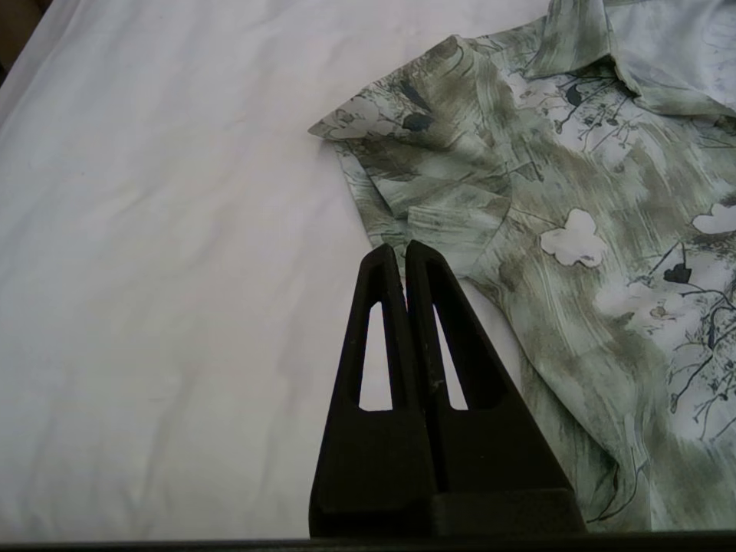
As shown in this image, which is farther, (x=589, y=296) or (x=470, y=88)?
(x=470, y=88)

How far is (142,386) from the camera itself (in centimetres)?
27.6

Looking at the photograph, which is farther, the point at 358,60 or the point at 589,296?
the point at 358,60

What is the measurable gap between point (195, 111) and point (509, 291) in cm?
28.1

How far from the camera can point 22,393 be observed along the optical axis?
0.27 metres

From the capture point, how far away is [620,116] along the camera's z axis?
0.39m

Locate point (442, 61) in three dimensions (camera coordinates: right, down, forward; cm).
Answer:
(5.8, -16.7, 38.8)

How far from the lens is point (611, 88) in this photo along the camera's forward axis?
41.2 centimetres

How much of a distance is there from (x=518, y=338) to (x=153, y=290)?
223 mm

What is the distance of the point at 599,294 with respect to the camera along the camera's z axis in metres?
0.30

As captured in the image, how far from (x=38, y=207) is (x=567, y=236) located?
360 mm

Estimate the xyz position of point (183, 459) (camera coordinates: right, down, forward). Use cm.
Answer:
(-9.7, 9.7, 25.7)

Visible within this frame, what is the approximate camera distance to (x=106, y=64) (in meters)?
0.42

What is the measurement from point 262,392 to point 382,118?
0.20 m

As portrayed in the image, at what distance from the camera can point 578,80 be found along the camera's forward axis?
421 mm

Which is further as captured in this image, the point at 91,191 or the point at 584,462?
the point at 91,191

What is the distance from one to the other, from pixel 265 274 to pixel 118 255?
99mm

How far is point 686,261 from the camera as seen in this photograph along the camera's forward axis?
32.0cm

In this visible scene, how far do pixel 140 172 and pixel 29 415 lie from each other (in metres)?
0.18

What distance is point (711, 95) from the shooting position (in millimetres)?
415

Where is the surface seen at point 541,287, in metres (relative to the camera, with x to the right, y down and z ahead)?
(0.104, 0.007, 0.298)
